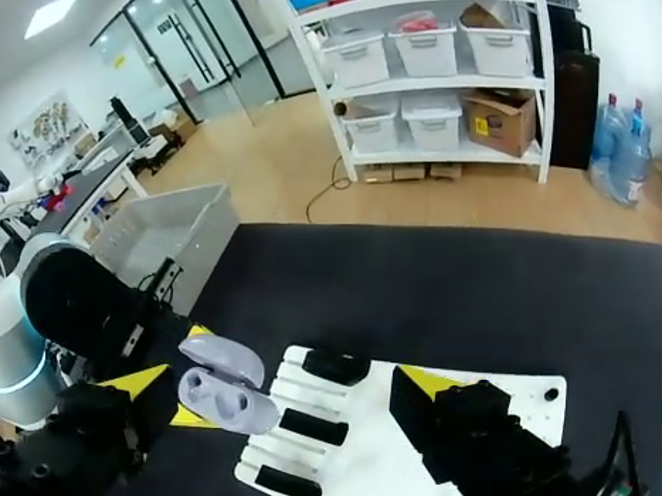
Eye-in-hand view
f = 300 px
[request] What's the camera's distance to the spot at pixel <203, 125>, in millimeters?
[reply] That's 3791 mm.
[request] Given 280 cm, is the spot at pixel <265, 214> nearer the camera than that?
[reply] Yes.
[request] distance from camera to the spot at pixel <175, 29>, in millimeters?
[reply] About 2691 mm from the camera.
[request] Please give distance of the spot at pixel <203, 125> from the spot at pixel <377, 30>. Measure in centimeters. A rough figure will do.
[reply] I'd say 338 cm.
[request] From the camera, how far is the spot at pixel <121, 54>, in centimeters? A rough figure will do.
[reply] Its depth is about 287 cm.
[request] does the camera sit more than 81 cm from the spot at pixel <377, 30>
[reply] Yes.
